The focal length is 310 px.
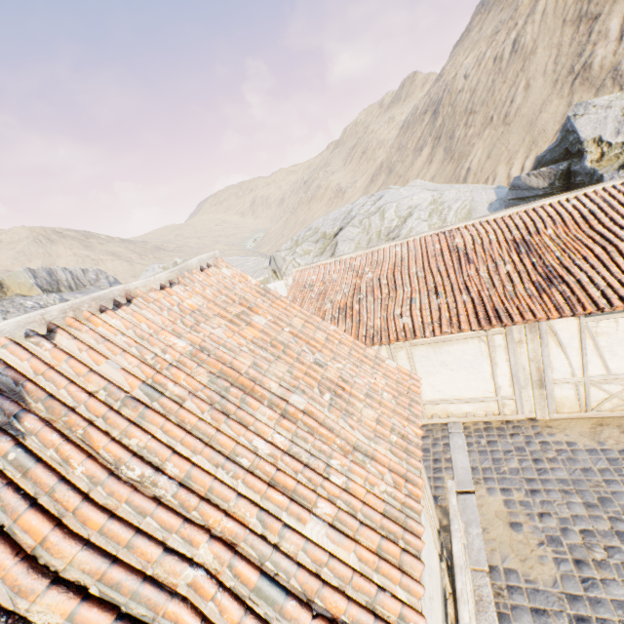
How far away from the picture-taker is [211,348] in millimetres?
3826

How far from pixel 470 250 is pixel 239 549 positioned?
26.8 ft

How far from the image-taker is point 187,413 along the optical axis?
2.96m

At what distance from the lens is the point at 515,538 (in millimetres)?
5375

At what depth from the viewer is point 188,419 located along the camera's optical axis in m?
2.94

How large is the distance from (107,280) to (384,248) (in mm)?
51934

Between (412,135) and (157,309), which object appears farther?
(412,135)

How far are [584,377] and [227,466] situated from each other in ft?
25.7

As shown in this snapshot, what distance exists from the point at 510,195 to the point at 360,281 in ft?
47.5

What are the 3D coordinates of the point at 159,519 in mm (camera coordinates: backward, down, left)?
(-2238, 1486, 1095)

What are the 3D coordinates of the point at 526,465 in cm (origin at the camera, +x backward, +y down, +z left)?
(-653, 321, -450)

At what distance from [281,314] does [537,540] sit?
18.9 ft

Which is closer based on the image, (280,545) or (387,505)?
(280,545)

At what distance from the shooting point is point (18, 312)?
2978cm

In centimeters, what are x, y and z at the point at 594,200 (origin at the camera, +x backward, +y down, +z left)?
(-764, -273, -691)

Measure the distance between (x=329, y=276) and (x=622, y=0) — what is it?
45630 mm

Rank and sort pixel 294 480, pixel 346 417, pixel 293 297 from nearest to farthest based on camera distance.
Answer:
pixel 294 480, pixel 346 417, pixel 293 297

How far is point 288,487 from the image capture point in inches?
112

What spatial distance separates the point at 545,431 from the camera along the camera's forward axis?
23.5ft

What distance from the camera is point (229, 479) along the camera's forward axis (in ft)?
8.89

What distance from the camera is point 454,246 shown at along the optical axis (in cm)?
859

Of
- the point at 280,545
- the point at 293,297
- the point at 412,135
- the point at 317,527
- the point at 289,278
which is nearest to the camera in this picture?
the point at 280,545

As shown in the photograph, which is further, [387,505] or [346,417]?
[346,417]
